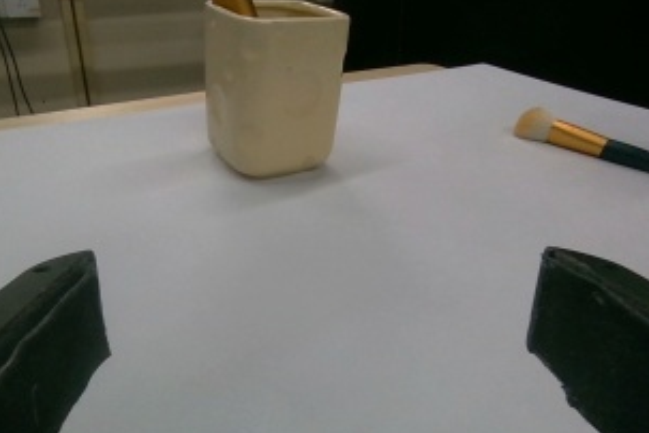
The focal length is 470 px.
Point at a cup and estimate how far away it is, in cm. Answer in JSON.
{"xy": [277, 84], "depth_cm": 29.7}
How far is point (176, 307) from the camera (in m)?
0.224
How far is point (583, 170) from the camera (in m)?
0.385
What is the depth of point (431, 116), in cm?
47.8
